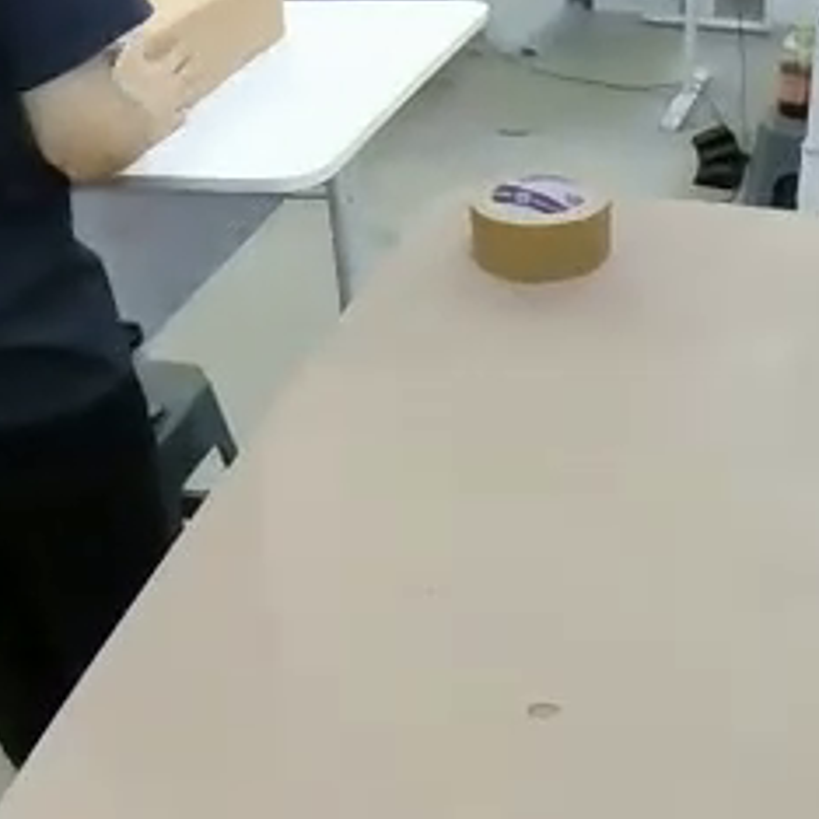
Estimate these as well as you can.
Judging by the image, how wide do you think the tape roll seen at <537, 225> is? Give it in cm. Round it.
10 centimeters
Estimate how far from the lens the tape roll seen at <537, 225> is. Give it in cm. Round it.
91 centimeters
